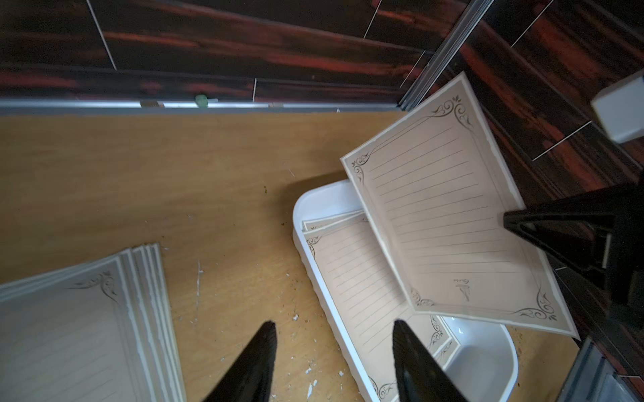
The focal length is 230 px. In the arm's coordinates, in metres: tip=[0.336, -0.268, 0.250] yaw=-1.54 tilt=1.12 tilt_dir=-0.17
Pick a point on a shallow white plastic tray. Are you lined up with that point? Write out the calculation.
Shallow white plastic tray: pixel (481, 370)
Where the gripper would land, going straight down: (258, 357)
Error right in the picture ≈ 0.320 m
Error up in the picture ≈ -0.013 m
Picture right, in the arm's axes = (cos(yaw), sin(yaw)) = (cos(-1.54), sin(-1.54)) = (0.031, -1.000)
Picture up, in the arm's axes = (-sin(yaw), cos(yaw)) = (1.000, 0.031)
Move = error right * picture right + error up * picture up = 0.320 * (0.031, -1.000) + (-0.013) * (1.000, 0.031) = (-0.003, -0.320) m
Target = tip + move = (0.336, -0.268) + (-0.003, -0.320) = (0.333, -0.588) m
Length of the move = sqrt((-0.003)^2 + (-0.320)^2) = 0.320 m
Lined up (within 0.02 m)? 0.320 >= 0.02, so no
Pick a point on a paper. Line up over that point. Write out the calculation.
Paper: pixel (432, 180)
Where the gripper would land, going straight down: (258, 357)
Error right in the picture ≈ 0.131 m
Error up in the picture ≈ 0.143 m
Picture right, in the arm's axes = (cos(yaw), sin(yaw)) = (cos(-1.54), sin(-1.54)) = (0.031, -1.000)
Picture up, in the arm's axes = (-sin(yaw), cos(yaw)) = (1.000, 0.031)
Move = error right * picture right + error up * picture up = 0.131 * (0.031, -1.000) + 0.143 * (1.000, 0.031) = (0.147, -0.127) m
Target = tip + move = (0.336, -0.268) + (0.147, -0.127) = (0.483, -0.395) m
Length of the move = sqrt(0.147^2 + (-0.127)^2) = 0.194 m
Lined up already (within 0.02 m)? 0.194 >= 0.02, so no
